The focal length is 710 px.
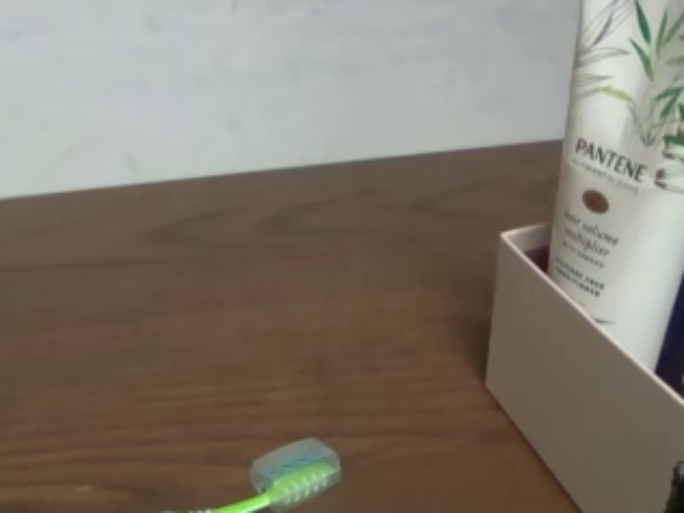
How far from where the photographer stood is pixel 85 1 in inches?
20.86

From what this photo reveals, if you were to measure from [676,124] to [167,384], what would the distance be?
0.275 meters

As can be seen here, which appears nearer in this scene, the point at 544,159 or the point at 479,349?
the point at 479,349

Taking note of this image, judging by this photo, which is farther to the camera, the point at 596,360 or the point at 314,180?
the point at 314,180

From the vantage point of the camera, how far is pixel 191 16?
1.805 ft

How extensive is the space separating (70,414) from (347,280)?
0.194 metres

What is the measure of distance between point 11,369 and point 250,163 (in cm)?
29.1

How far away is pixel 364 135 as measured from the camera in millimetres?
627

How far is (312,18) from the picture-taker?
0.569 metres

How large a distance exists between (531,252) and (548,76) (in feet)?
1.138

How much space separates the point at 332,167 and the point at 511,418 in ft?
1.097

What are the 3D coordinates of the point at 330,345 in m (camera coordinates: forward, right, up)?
(0.409, -0.007, -0.052)

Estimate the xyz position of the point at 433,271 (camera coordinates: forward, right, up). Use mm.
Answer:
(476, 61, -10)

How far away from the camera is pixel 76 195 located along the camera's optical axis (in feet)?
1.955

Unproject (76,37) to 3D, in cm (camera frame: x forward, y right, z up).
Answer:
(54.2, -20.8, 17.1)

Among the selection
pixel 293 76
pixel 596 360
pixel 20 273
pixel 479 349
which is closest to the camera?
pixel 596 360

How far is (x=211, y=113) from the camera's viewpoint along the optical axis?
59.2cm

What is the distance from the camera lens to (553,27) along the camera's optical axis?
610mm

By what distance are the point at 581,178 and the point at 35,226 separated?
425 millimetres

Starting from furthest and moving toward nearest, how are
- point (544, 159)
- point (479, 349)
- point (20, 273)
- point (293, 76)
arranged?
point (544, 159) > point (293, 76) > point (20, 273) > point (479, 349)

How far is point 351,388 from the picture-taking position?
377mm

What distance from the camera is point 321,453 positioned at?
32.5cm

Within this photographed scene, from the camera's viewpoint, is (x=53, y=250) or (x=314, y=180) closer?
(x=53, y=250)
